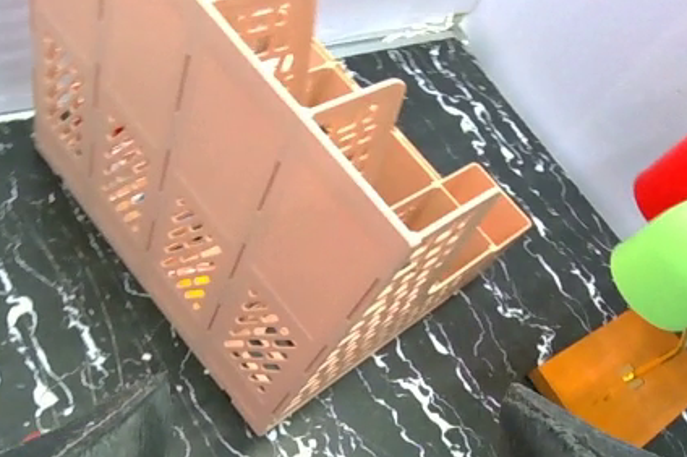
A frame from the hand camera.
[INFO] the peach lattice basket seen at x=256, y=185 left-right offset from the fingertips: 4.5cm to the left
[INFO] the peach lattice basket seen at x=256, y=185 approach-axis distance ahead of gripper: 19.5cm
